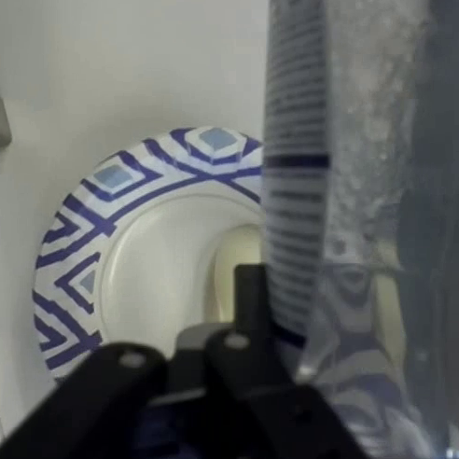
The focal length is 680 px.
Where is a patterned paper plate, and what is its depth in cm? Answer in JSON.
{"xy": [144, 218], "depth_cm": 33.6}
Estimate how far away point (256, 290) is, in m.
0.150
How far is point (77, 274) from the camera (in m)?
0.319
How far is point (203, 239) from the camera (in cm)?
33.9
